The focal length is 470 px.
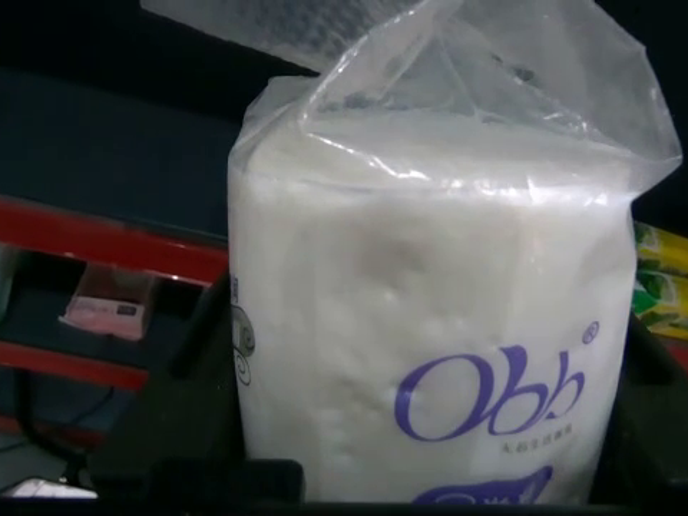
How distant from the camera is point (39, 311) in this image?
0.735 metres

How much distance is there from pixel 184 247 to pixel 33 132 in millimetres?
162

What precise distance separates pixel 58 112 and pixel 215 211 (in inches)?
6.51

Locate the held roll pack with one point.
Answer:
[407,215]

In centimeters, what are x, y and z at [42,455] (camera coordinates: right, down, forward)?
(-59.2, 38.8, 94.7)

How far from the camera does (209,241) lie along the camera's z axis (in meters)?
0.385

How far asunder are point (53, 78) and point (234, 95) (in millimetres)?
158

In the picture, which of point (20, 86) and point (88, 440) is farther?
point (88, 440)

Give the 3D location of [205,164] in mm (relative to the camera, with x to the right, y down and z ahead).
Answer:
(-120, -82, 416)

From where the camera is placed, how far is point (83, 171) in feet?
1.281

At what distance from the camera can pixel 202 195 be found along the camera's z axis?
39.9 cm

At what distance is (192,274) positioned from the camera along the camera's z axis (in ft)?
1.275

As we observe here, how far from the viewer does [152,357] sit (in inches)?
28.06

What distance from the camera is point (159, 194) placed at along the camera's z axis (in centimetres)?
39.2

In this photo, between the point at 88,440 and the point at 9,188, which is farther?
the point at 88,440

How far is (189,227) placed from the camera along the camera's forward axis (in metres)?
0.382

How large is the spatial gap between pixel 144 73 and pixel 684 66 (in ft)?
1.573

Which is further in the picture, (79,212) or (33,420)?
(33,420)
